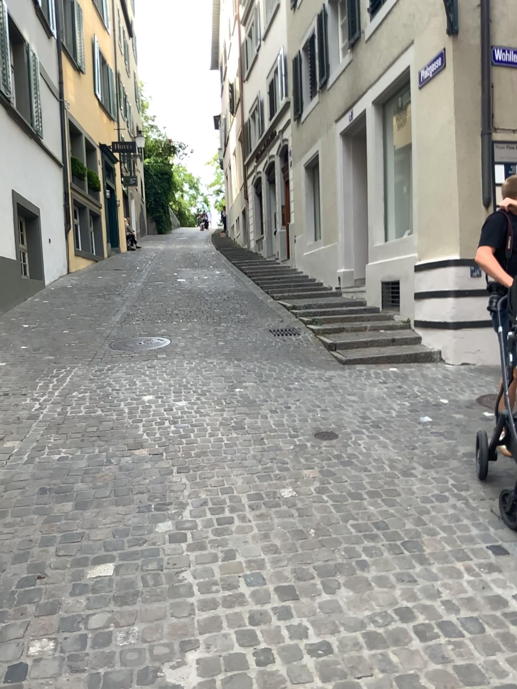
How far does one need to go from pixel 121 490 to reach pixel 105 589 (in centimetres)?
91

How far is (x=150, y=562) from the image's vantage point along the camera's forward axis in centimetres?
253

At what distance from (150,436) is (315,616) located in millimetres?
2120

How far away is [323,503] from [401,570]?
670 millimetres

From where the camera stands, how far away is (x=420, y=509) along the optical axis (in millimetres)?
2998

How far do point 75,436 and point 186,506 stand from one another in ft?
4.38

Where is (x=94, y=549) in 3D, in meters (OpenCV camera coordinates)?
(-0.75, 0.98, 2.63)

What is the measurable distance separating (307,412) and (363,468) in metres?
1.09

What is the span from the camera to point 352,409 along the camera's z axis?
4.61m

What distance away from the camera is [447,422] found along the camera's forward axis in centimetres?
425

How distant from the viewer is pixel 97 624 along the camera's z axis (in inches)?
84.1

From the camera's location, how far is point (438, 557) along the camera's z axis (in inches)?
101

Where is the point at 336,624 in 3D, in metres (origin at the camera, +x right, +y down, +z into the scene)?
(0.30, 1.07, 2.13)

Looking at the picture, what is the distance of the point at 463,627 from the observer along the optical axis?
212 centimetres

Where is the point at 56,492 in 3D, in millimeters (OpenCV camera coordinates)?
(-1124, 871, 3201)

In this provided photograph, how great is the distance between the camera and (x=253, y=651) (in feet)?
6.52

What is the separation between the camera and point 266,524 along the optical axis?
2.86 meters
